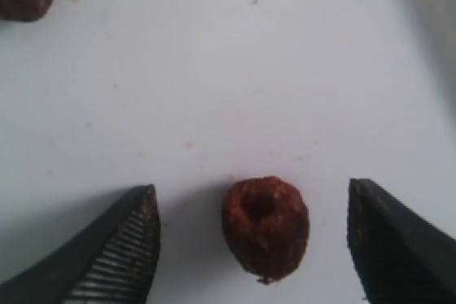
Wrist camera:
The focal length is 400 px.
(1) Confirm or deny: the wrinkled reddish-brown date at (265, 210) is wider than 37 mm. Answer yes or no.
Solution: no
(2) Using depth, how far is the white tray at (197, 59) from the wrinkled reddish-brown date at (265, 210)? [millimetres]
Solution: 46 mm
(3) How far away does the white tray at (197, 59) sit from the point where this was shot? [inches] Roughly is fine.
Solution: 5 in
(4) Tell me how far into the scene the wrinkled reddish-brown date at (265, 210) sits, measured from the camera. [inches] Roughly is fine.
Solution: 4 in
